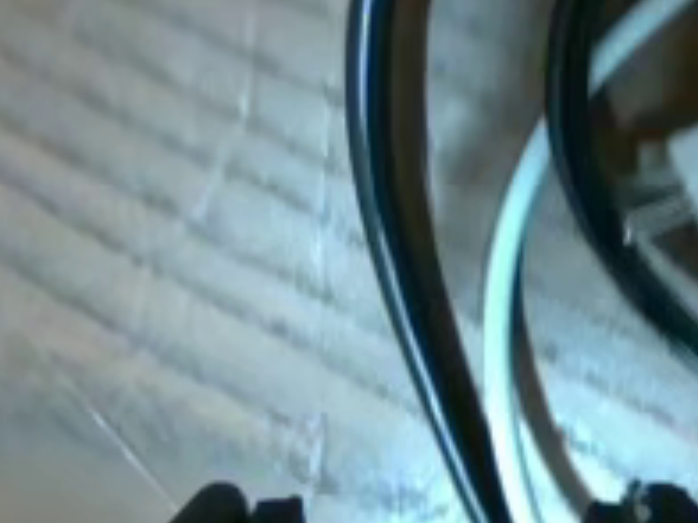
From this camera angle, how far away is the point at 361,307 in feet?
0.435

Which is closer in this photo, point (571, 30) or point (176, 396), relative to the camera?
point (571, 30)

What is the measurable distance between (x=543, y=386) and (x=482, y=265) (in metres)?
0.016

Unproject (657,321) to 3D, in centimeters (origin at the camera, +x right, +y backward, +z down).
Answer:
(3.3, -12.1, 0.6)

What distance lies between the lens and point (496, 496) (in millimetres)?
136

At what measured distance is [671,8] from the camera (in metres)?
0.111

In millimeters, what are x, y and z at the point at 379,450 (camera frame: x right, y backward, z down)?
(4, -139, 22)

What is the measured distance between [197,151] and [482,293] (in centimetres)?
3.6

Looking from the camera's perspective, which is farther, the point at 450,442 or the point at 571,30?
the point at 450,442

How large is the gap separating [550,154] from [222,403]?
0.051 metres

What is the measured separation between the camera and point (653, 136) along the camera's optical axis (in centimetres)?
11.6

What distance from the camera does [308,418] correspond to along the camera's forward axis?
0.140m

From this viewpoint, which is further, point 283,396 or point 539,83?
point 283,396

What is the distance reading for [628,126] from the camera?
0.117 metres

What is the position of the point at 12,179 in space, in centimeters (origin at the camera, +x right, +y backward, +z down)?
(-3.9, -13.9, -1.0)

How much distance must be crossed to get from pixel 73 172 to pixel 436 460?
0.054 metres

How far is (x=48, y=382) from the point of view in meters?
0.148

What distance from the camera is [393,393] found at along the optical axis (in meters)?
0.136

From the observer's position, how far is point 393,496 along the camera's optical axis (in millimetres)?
141
